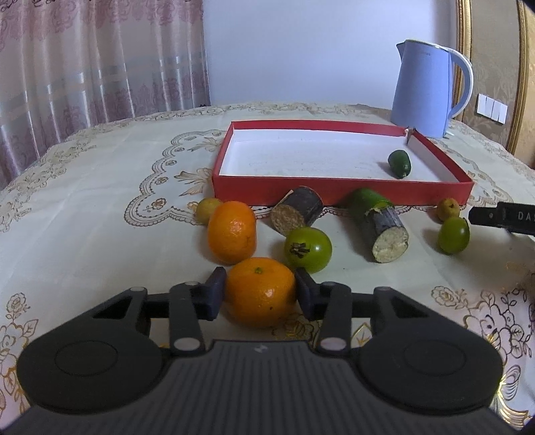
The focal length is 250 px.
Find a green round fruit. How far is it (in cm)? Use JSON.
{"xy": [307, 247], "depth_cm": 15.9}
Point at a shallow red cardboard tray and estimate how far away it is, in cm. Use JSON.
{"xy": [264, 159], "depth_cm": 32.7}
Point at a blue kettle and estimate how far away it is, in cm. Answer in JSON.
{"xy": [424, 89], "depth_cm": 42.1}
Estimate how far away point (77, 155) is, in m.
0.399
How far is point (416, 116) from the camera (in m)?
0.461
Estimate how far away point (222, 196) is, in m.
0.235
